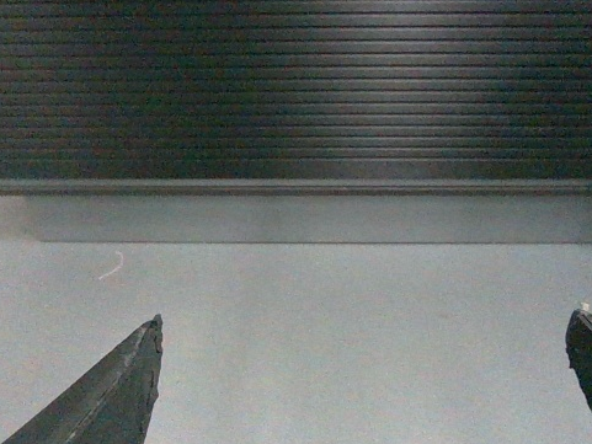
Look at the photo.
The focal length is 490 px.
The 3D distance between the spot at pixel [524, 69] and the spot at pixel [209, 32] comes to 552 millimetres.
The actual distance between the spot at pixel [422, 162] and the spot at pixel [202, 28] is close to 474 millimetres.
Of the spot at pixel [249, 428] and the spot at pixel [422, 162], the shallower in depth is the spot at pixel [249, 428].
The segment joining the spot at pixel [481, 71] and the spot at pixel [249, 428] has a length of 706 millimetres.
